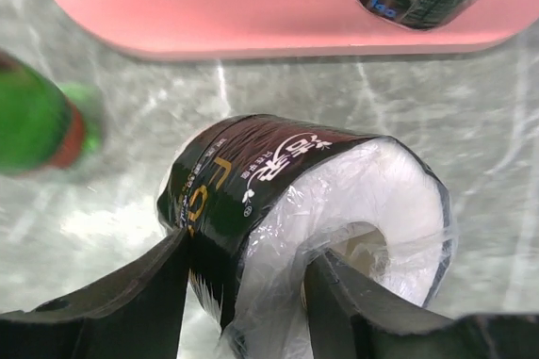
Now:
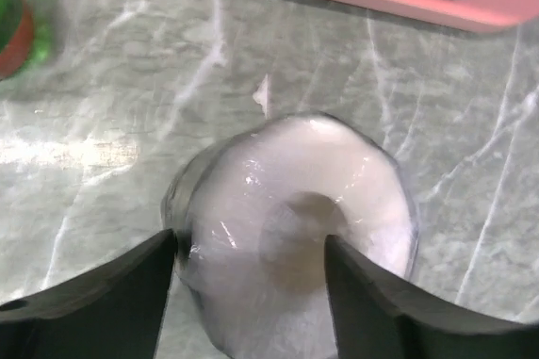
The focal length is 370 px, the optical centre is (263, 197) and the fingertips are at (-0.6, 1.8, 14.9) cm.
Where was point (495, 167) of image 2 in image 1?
[522, 176]
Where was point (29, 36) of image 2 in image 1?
[81, 134]
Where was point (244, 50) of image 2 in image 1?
[249, 112]
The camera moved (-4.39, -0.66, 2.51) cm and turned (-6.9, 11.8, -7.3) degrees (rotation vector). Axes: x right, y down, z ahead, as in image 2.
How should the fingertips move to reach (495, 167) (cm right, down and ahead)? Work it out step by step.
In image 1: (522, 176)
Lens distortion: small
Without the rotation = (522, 176) rotated by (6.9, -11.8, 7.3) degrees = (426, 161)
Shift in x = 426 - 495 = -69 px
Pixels from centre = 426 - 263 = 163 px
Depth = (focal length × move right - pixels from centre × move ahead) / shift = (370 × (-4.39) - 163 × 2.51) / (-69) = (-1624.3 - 409.13) / (-69) = -2033.43 / (-69) = 29.5 cm
Right of the camera ≈ 18.7 cm
Down from the camera ≈ -2.4 cm
Offset = (right, down, depth) - fingertips = (18.7, -2.4, 29.5) - (-0.6, 1.8, 14.9) = (19.3, -4.2, 14.6) cm
Would the fingertips close on that exact spot? no
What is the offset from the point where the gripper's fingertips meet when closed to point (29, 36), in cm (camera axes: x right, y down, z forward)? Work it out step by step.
In image 1: (81, 134)
Lens distortion: small
Without the rotation = (81, 134) rotated by (6.9, -11.8, 7.3) degrees = (-20, 42)
Shift in x = -20 - 29 = -49 px
Pixels from centre = -20 - 263 = -283 px
Depth = (focal length × move right - pixels from centre × move ahead) / shift = (370 × (-4.39) - (-283) × 2.51) / (-49) = (-1624.3 - (-710.33)) / (-49) = -913.97 / (-49) = 18.7 cm
Right of the camera ≈ -12.0 cm
Down from the camera ≈ -8.2 cm
Offset = (right, down, depth) - fingertips = (-12.0, -8.2, 18.7) - (-0.6, 1.8, 14.9) = (-11.4, -10.0, 3.8) cm
Would the fingertips close on that exact spot? no
